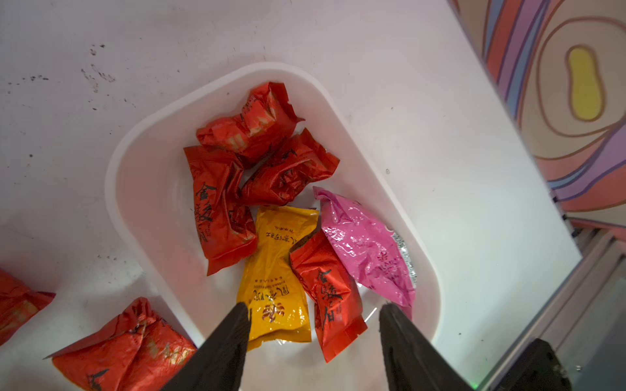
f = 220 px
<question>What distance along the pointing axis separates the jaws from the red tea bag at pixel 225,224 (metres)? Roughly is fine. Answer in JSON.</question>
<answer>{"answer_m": 0.08}</answer>
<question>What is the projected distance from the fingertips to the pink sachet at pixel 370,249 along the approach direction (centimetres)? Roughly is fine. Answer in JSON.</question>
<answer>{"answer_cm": 9}</answer>
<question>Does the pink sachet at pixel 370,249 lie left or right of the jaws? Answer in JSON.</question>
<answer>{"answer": "right"}</answer>
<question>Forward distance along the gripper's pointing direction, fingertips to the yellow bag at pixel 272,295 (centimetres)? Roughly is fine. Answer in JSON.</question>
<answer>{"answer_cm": 5}</answer>
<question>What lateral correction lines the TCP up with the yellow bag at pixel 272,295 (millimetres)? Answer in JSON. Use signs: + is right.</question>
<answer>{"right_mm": -29}</answer>
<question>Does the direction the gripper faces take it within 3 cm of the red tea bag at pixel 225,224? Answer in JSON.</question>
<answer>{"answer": false}</answer>
